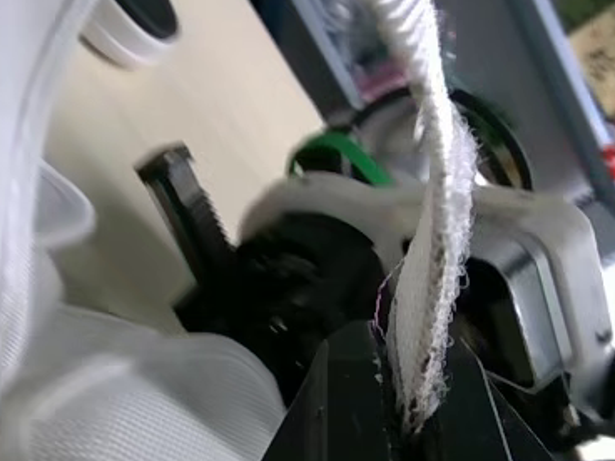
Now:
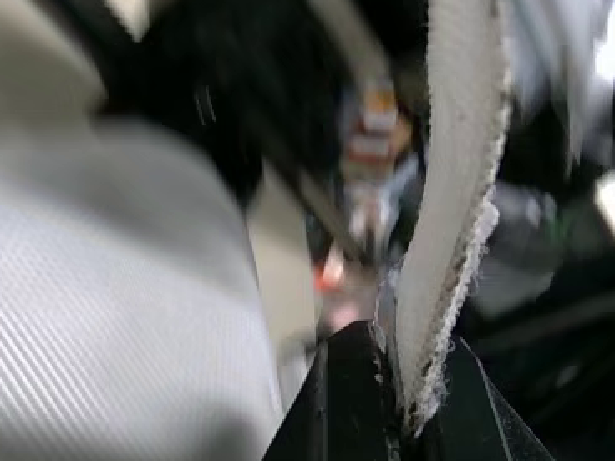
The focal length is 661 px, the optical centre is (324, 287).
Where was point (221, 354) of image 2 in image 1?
out of view
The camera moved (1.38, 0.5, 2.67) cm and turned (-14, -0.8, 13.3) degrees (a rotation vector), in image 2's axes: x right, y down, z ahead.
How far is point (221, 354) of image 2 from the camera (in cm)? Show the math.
Match in image 1: out of view, so can't triangulate
Depth ≈ 10.5 cm
